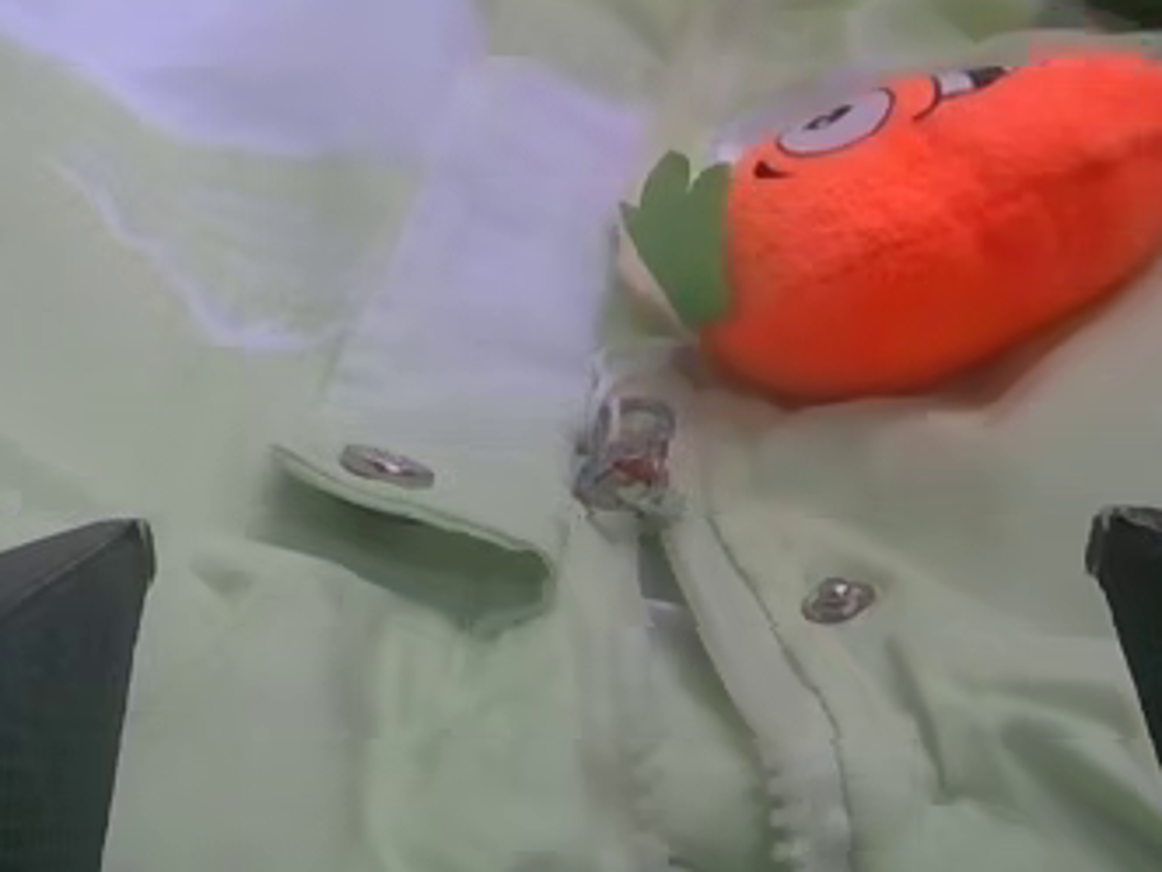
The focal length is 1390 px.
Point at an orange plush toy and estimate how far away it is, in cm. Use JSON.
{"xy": [932, 222], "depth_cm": 21.1}
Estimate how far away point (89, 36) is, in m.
0.281
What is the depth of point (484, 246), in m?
0.250
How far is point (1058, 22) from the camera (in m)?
0.396
